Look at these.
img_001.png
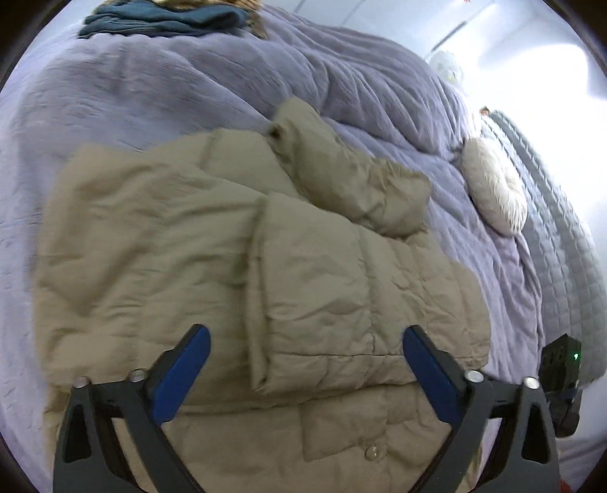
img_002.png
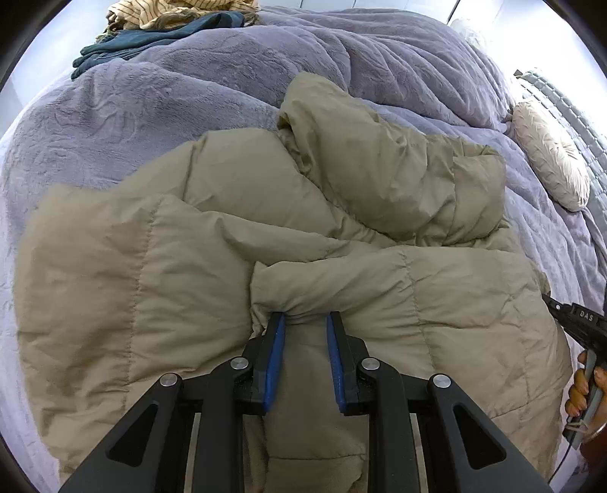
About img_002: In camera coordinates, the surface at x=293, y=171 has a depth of 132 millimetres.
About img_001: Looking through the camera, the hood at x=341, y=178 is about 220 millimetres away.
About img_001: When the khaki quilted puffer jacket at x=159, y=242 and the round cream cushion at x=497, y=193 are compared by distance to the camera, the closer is the khaki quilted puffer jacket.
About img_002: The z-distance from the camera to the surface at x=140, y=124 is 129 millimetres.
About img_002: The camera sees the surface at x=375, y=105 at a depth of 260 millimetres.
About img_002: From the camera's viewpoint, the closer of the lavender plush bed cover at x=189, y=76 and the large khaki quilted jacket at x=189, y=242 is the large khaki quilted jacket.
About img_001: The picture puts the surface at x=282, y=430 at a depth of 136 millimetres.
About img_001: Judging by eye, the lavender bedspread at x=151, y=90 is 146 millimetres from the camera.
